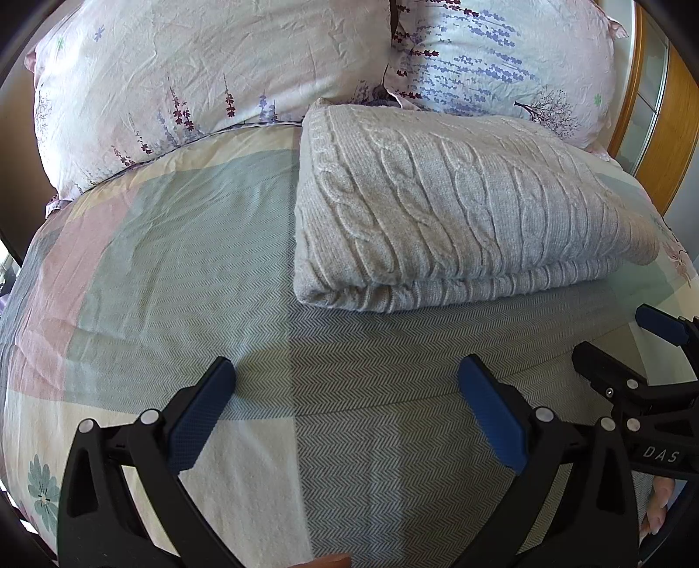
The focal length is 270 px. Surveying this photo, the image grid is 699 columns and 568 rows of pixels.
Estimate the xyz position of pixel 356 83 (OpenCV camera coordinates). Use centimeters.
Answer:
(0.9, -23.6, 24.7)

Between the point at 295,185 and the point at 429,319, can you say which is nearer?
the point at 429,319

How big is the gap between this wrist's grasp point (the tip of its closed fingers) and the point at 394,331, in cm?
2.7

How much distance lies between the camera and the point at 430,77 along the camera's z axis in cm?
26.4

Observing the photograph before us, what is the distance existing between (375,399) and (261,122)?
12.59 inches

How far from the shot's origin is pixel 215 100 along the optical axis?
21.8cm

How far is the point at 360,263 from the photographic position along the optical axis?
10.6 cm

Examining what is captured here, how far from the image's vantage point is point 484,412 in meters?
0.082

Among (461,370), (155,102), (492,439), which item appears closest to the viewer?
(492,439)

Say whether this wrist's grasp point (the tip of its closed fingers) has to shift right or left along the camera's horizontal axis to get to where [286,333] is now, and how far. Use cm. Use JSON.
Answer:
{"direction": "left", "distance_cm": 2.8}

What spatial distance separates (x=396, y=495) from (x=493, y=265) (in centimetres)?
10.9

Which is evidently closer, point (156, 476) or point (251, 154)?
point (156, 476)

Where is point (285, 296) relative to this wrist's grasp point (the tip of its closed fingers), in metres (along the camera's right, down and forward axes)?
(-0.031, -0.030, 0.001)

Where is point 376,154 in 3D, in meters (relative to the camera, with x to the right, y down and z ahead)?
(0.012, -0.058, 0.108)

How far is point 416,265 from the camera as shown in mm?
109

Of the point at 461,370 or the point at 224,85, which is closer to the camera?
the point at 461,370

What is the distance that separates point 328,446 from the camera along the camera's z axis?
0.091m

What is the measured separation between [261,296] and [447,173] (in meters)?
0.107

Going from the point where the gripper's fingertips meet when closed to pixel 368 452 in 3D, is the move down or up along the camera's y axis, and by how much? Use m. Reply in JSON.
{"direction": "down", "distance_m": 0.029}

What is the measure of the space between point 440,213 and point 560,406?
0.114 metres

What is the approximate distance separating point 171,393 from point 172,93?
29.7 cm

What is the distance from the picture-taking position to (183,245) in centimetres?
15.8

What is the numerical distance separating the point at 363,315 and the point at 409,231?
0.146 ft

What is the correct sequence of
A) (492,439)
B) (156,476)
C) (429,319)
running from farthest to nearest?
(429,319)
(492,439)
(156,476)

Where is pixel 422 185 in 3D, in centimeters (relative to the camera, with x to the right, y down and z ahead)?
(3.2, -4.4, 10.9)

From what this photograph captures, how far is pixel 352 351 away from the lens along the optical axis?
0.115 m

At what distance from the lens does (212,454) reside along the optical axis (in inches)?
3.35
